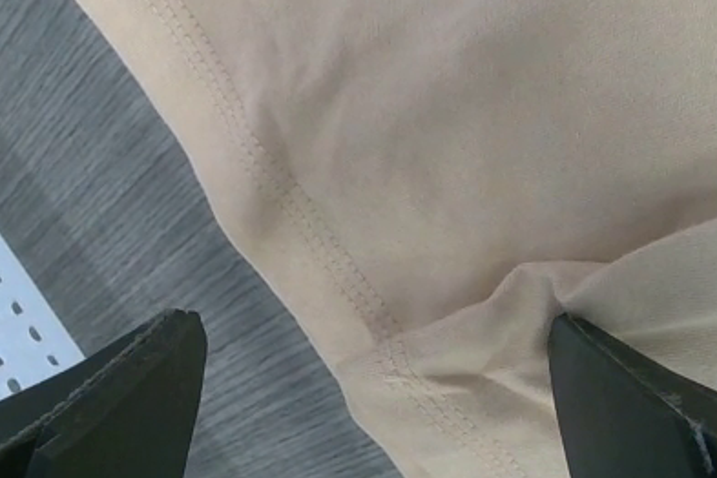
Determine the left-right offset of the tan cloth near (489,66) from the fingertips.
2.3 centimetres to the right
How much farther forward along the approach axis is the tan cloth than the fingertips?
3.5 centimetres
